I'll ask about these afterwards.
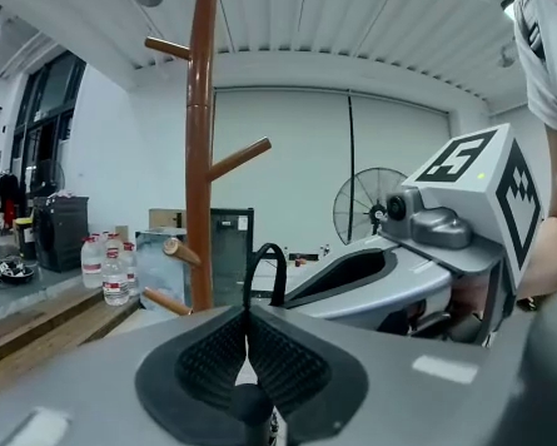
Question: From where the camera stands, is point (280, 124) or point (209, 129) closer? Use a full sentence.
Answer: Between point (209, 129) and point (280, 124), the nearer to the camera turns out to be point (209, 129).

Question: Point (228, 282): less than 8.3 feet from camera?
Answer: Yes.

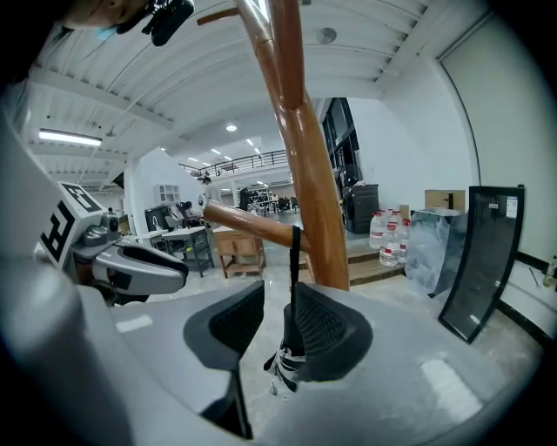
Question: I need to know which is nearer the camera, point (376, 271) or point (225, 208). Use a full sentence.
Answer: In this photo, of point (376, 271) and point (225, 208), the one closer to the camera is point (225, 208).

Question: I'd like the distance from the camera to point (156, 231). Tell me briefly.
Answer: The distance between the lens and point (156, 231) is 7.0 feet.

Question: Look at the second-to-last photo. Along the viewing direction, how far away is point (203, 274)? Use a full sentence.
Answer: As far as I can tell, point (203, 274) is 0.8 feet from the camera.

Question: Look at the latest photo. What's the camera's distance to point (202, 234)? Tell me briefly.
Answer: In camera coordinates, point (202, 234) has a depth of 6.6 feet.

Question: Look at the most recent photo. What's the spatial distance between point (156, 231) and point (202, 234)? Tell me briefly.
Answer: The Euclidean distance from point (156, 231) to point (202, 234) measures 4.1 feet.

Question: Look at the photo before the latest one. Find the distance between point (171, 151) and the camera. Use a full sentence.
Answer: Seen from the camera, point (171, 151) lies at a depth of 5.9 feet.

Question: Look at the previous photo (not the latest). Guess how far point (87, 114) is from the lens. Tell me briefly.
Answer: From the lens, point (87, 114) is about 5.3 feet away.

